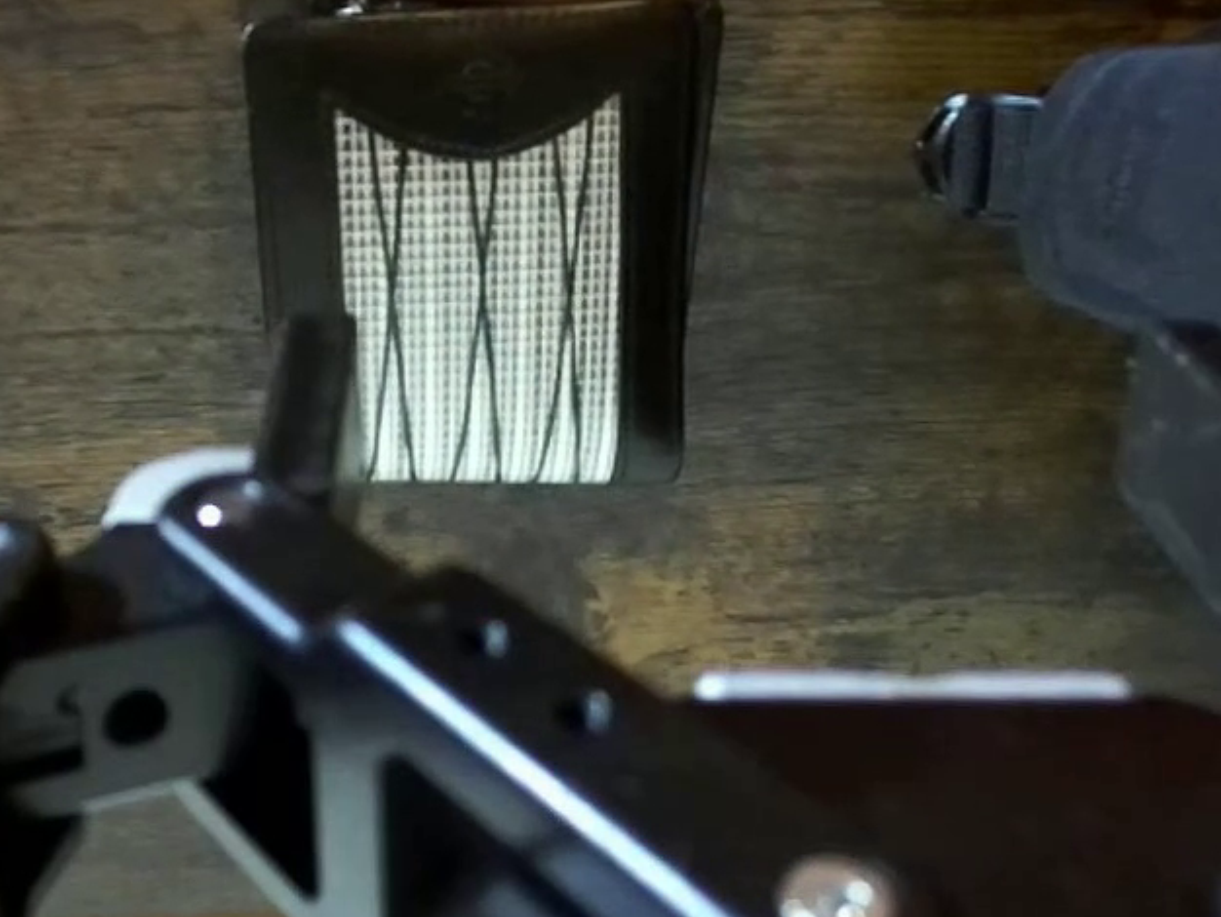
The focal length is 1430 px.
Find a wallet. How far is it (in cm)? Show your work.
Pixel: (484, 264)
Opposite edges: (254, 225), (697, 225)
Size in the image = 697 − 254 = 443 px
Real size ≈ 9.3 cm
Depth = focal length × real size ÷ size in the image = 1430 × 9.3 ÷ 443 = 30.0 cm
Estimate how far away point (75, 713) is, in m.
0.112
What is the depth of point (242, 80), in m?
0.310
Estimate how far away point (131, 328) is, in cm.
33.6
